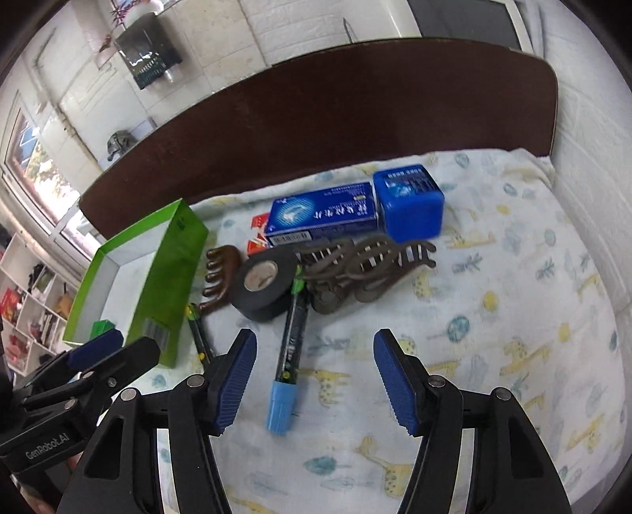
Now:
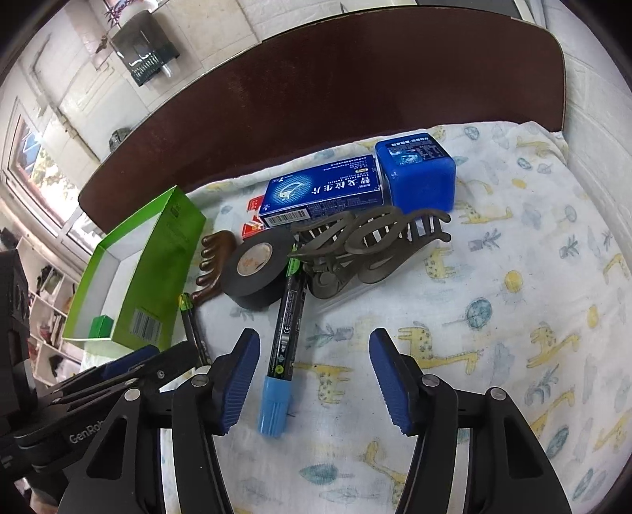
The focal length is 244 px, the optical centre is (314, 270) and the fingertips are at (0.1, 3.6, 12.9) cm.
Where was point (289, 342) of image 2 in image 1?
[294, 351]
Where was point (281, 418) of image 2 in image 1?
[287, 417]
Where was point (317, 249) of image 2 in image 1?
[321, 272]
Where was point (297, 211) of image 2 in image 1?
[300, 233]
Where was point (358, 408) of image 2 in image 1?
[354, 408]
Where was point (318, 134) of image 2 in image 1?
[319, 155]
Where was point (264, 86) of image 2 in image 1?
[270, 109]
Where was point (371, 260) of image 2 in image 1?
[366, 282]
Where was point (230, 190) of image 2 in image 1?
[233, 205]
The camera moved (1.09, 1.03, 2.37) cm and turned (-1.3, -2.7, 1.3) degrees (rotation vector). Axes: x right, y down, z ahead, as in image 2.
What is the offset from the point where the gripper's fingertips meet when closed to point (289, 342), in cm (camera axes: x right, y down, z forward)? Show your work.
Match in image 1: (294, 351)
Lens distortion: small
Without the rotation = (294, 351) rotated by (1.3, 2.7, -1.3) degrees = (307, 345)
Shift in x = 307 - 289 = 18 px
Pixels from centre = 307 - 314 = -7 px
Depth = (focal length * move right - pixels from centre * move ahead) / shift = (244 * 1.09 - (-7) * 2.37) / 18 = (265.96 - (-16.59)) / 18 = 282.55 / 18 = 15.7 cm
Right of the camera ≈ -1.7 cm
Down from the camera ≈ 4.8 cm
From the fingertips = (right, down, depth) - fingertips = (-1.7, 4.8, 15.7) - (0.1, 3.6, 12.9) = (-1.8, 1.2, 2.8) cm
Between the fingers? no
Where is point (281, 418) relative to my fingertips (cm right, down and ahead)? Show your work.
Match in image 1: (287, 417)
Lens distortion: noticeable, but triangulation still works here
Without the rotation = (287, 417) rotated by (1.3, 2.7, -1.3) degrees = (302, 409)
Shift in x = 302 - 281 = 21 px
Pixels from centre = 302 - 314 = -12 px
Depth = (focal length * move right - pixels from centre * move ahead) / shift = (244 * 1.09 - (-12) * 2.37) / 21 = (265.96 - (-28.44)) / 21 = 294.4 / 21 = 14.0 cm
Right of the camera ≈ -2.2 cm
Down from the camera ≈ 9.8 cm
From the fingertips = (right, down, depth) - fingertips = (-2.2, 9.8, 14.0) - (0.1, 3.6, 12.9) = (-2.3, 6.2, 1.1) cm
Between the fingers? no
